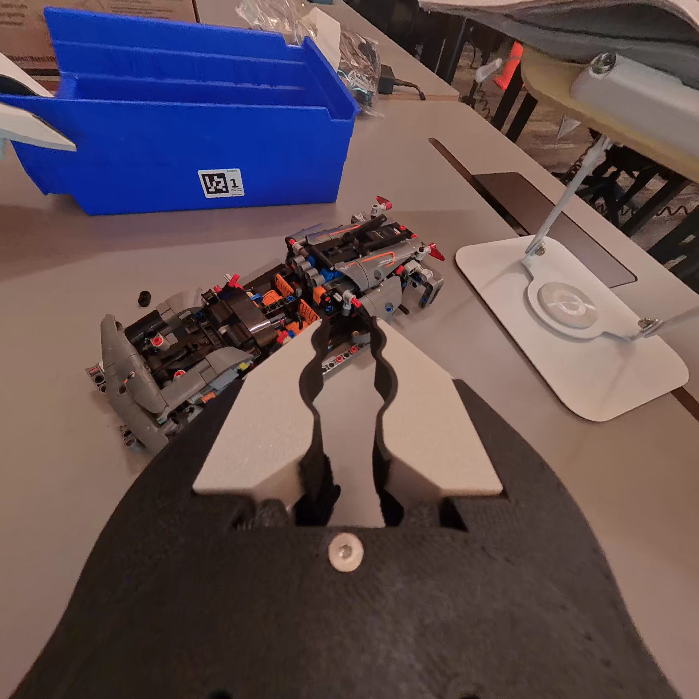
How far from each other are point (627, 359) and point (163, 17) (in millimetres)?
750

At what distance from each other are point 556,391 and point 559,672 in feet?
0.893

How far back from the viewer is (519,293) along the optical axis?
32.3cm

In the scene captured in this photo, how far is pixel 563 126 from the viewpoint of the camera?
2.980 ft

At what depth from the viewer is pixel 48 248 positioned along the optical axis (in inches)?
10.65

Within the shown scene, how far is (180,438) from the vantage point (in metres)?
0.074

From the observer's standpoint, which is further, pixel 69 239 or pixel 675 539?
pixel 69 239

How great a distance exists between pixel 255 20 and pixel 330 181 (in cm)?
27.6

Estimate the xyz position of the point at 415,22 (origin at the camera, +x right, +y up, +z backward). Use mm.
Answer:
(425, 2090, -1875)

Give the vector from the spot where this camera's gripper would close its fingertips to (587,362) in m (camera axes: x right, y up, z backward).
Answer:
(0.229, -0.027, -0.131)

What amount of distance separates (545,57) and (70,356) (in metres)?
0.413

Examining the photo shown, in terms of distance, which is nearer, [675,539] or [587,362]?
[675,539]

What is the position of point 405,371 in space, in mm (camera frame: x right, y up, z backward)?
(18, -7, -97)

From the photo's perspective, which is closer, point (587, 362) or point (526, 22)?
point (526, 22)

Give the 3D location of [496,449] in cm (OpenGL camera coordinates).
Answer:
(3.6, -2.5, -7.2)

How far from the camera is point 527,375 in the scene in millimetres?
269

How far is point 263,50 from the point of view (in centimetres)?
37.4

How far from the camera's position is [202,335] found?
208 mm

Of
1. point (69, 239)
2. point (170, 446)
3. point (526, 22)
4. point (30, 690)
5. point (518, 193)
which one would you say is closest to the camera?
point (30, 690)

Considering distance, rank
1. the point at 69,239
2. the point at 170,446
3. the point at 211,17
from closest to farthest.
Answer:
1. the point at 170,446
2. the point at 69,239
3. the point at 211,17

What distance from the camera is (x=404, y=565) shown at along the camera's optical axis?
0.048 m

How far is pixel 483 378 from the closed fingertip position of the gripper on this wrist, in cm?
16.7

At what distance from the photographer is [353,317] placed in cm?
25.1

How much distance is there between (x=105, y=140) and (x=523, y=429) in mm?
425

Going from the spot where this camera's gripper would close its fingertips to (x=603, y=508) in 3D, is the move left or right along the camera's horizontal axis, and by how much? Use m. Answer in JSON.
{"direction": "right", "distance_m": 0.185}

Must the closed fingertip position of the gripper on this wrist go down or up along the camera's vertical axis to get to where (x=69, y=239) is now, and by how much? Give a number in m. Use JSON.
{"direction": "up", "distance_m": 0.090}

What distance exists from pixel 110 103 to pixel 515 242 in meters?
0.425
